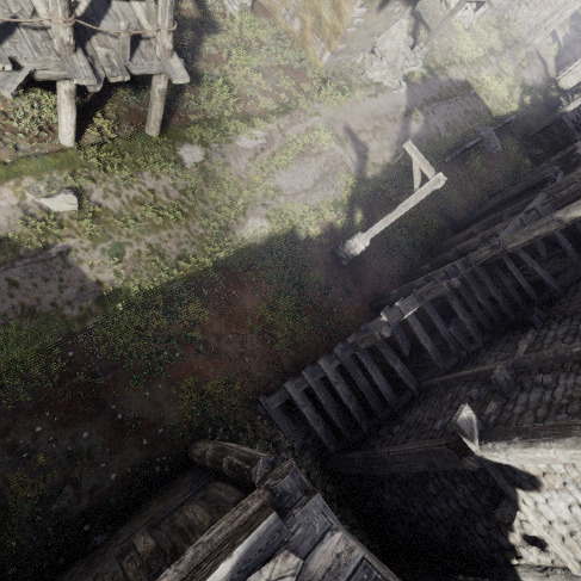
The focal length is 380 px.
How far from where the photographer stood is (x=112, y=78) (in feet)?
30.8

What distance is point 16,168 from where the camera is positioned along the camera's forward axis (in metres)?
9.98

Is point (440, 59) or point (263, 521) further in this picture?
point (440, 59)

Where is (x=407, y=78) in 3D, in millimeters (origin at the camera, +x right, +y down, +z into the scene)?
(6601, -11938, 21065)

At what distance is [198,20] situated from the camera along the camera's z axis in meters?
16.0

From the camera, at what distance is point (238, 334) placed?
36.4 ft

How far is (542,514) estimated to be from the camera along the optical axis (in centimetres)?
632

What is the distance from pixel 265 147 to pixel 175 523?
484 inches

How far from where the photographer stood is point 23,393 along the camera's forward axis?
8324mm

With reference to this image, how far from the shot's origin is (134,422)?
29.7 feet

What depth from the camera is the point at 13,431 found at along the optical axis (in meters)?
8.01

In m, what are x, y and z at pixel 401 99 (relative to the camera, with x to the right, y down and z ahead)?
(5.89, -10.09, 19.83)

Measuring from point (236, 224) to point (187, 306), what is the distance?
335 centimetres

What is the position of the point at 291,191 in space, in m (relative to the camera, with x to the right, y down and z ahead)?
(0.07, -3.67, 14.08)

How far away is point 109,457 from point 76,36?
32.4 feet

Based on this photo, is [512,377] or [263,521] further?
[512,377]

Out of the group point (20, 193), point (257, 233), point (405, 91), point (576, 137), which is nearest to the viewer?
point (20, 193)

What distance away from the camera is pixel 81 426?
28.1ft

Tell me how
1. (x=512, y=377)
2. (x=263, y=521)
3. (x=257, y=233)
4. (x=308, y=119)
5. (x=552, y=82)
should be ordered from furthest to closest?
1. (x=552, y=82)
2. (x=308, y=119)
3. (x=257, y=233)
4. (x=512, y=377)
5. (x=263, y=521)

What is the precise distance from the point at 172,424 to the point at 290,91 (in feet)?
46.3

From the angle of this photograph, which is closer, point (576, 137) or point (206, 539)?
point (206, 539)

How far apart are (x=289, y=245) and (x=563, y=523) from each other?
9975 mm

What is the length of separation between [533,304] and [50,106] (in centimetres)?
1484
